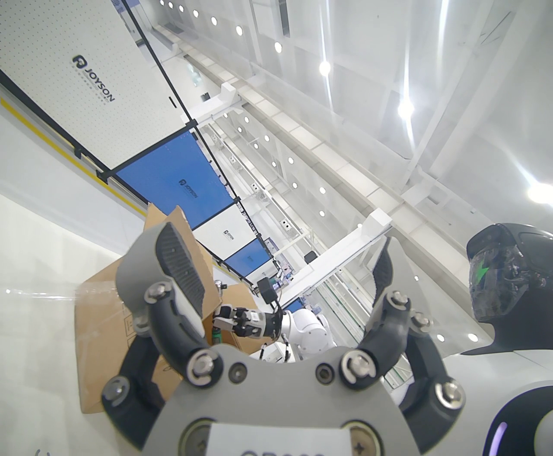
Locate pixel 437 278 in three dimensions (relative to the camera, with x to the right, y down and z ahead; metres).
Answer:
(4.415, 1.439, 5.699)

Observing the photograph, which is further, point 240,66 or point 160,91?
point 240,66

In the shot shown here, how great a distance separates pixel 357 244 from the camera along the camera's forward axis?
642.5 centimetres

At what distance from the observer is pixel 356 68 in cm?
467.5

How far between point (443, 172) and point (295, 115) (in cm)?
484.3

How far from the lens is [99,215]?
5.655 feet

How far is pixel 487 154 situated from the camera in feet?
12.20

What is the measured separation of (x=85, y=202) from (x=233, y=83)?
26.597 feet

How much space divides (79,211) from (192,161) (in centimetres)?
131.1

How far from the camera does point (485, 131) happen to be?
3.53 metres

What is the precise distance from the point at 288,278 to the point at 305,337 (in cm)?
666.0

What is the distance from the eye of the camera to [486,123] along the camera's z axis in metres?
3.44

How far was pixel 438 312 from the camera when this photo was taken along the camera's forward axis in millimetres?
5647

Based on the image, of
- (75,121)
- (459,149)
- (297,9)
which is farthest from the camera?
(297,9)

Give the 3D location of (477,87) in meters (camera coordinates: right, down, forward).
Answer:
(3.412, -2.472, 3.253)

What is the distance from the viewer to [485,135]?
3.56m

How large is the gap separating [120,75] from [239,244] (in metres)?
3.31

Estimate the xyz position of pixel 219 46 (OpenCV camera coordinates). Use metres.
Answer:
(-2.395, -6.908, 7.513)

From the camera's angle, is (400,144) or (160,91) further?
(400,144)

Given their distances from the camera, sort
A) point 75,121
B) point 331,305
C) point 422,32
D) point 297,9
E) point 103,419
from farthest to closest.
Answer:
point 331,305 > point 297,9 > point 422,32 > point 75,121 > point 103,419

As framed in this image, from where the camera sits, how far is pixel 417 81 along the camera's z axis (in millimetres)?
3969

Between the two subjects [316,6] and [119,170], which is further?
[316,6]

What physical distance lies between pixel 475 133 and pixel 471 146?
0.27 metres
